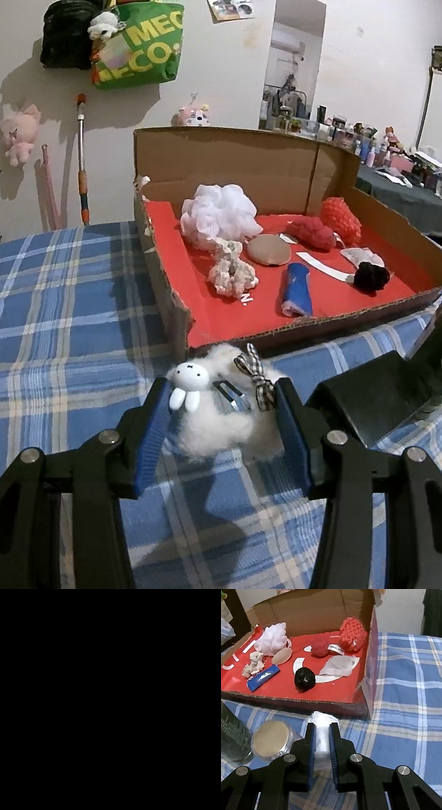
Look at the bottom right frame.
Let me know the depth of the table @ (435, 688). Give it in cm. A rough figure will do. Don't use digits. -> Nineteen centimetres.
How wide must the gripper open to fit around the pompom @ (305, 679), in cm? A rough figure will do. Don't use digits. -> Three centimetres.
Where along the depth axis is the pompom @ (305, 679), counting from the camera, in cm? A rough figure will do. Don't use digits. -> Twenty-four centimetres.
